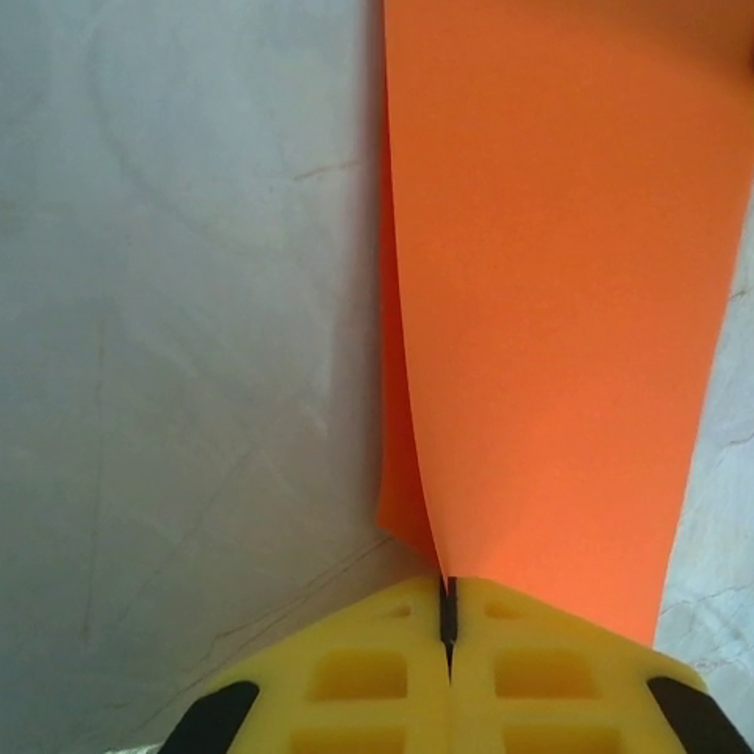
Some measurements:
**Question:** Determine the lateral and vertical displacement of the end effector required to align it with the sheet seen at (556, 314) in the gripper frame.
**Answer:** right: 1.8 cm, up: 3.7 cm

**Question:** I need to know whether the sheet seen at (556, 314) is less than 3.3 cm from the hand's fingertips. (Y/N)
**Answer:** N

